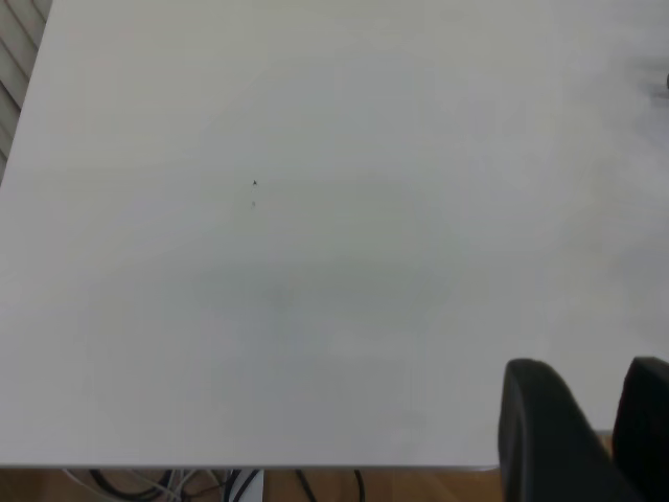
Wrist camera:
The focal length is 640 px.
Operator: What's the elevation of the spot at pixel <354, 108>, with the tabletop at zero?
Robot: 0.0 in
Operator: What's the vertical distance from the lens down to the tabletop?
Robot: 18.4 in
